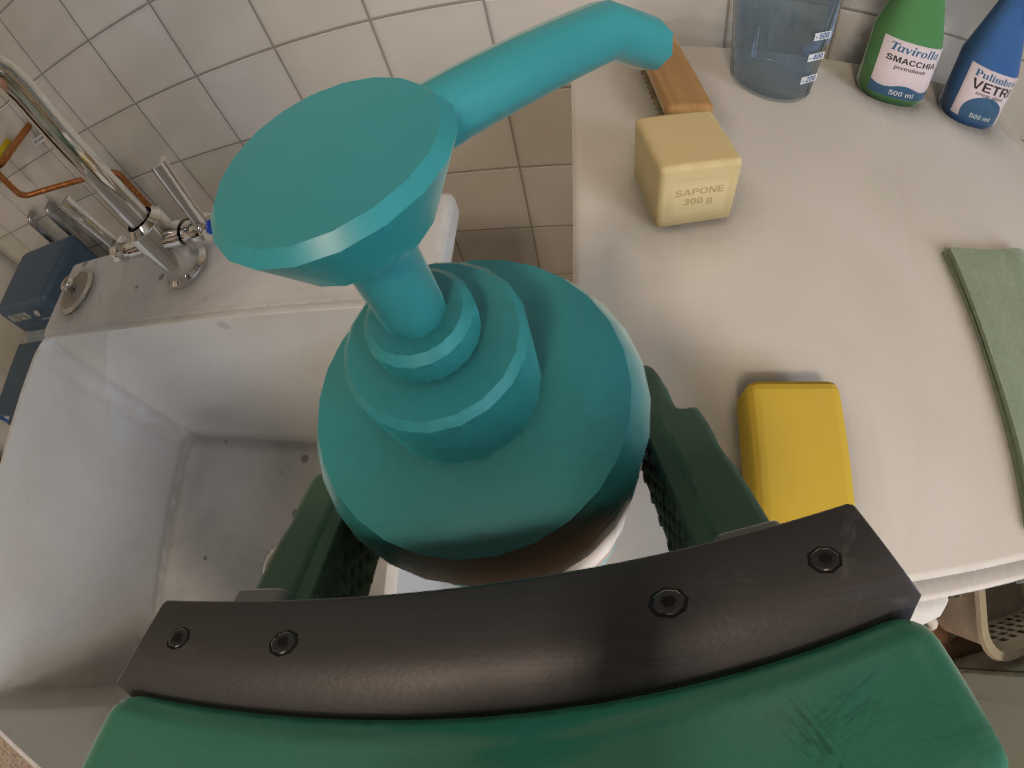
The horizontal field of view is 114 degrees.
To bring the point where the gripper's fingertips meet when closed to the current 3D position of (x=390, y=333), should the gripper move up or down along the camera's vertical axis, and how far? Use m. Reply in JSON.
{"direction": "up", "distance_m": 0.018}

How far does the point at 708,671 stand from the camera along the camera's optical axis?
4.5cm

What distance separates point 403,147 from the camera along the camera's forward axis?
0.130 ft

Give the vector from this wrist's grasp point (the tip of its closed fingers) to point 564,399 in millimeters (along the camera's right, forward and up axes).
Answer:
(11, -65, 8)

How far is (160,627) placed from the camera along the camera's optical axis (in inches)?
2.50

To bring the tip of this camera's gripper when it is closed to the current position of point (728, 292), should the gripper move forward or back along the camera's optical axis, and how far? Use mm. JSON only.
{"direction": "forward", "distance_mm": 196}

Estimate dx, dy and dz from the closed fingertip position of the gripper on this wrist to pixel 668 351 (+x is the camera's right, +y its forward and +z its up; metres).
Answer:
(0.107, 0.185, 0.033)

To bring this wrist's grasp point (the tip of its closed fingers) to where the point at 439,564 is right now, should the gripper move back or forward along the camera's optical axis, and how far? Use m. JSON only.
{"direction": "back", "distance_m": 0.069}

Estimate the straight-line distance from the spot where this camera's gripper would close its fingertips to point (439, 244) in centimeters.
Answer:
27.7

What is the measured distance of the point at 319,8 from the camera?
508 millimetres

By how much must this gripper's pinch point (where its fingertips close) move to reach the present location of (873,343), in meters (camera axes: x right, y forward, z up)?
(0.266, 0.161, 0.041)

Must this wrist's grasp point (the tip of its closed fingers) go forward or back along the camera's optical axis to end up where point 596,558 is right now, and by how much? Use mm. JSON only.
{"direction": "back", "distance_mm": 24}

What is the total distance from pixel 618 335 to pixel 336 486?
2.32 inches

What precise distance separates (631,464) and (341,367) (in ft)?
0.192

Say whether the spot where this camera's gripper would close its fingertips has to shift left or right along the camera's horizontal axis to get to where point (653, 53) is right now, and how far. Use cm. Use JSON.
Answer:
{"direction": "right", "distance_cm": 1.9}

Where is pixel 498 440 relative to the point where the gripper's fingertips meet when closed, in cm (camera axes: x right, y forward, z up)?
(0.0, -7.2, 0.2)

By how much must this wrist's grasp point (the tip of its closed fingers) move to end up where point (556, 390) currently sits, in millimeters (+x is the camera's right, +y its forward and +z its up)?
(9, -64, 10)

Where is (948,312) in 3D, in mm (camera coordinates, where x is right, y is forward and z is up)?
(354, 310, 58)

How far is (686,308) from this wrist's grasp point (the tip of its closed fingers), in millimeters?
241

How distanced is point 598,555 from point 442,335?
0.084 meters
